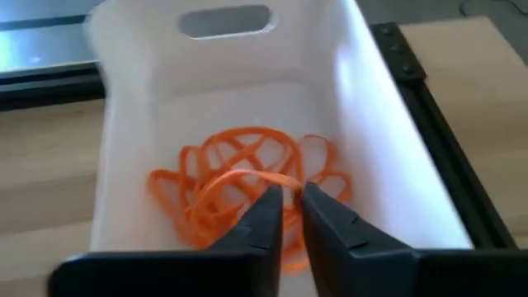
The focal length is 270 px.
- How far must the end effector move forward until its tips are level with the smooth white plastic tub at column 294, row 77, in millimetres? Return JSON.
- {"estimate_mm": 111}
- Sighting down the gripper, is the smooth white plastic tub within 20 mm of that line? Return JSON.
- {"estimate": false}
